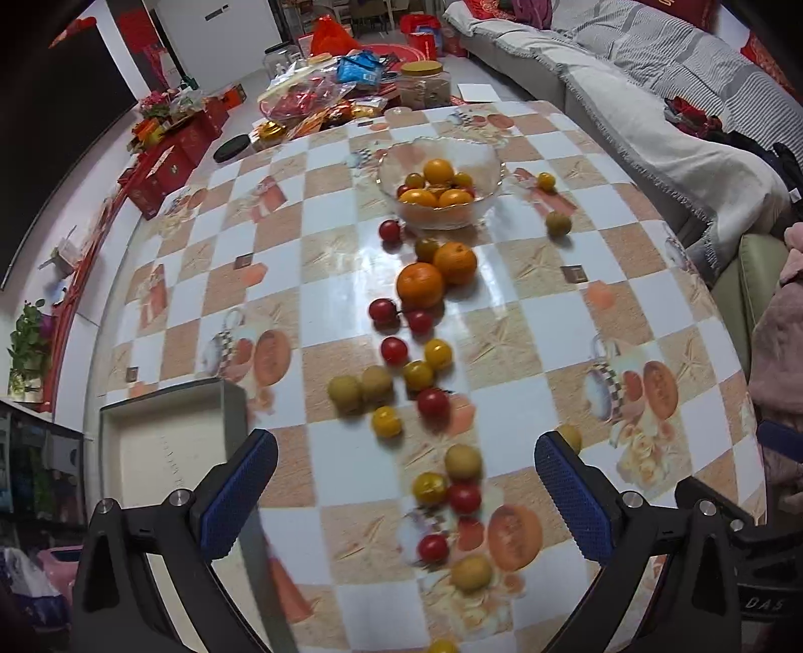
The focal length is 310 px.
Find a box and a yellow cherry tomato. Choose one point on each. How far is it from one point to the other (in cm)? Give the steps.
Box: at (163, 438), depth ≈ 23.1 cm
Yellow cherry tomato: at (436, 350), depth ≈ 22.3 cm
Difference across the image ≈ 28.1 cm
Depth difference = 23.1 − 22.3 = 0.8 cm
Total distance = √(difference across the image² + depth difference²) = √(28.1² + 0.8²) = 28.1 cm
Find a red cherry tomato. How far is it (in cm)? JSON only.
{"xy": [433, 547], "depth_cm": 17.1}
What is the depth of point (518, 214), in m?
0.289
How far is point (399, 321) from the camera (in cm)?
25.6
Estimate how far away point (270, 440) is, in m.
0.103
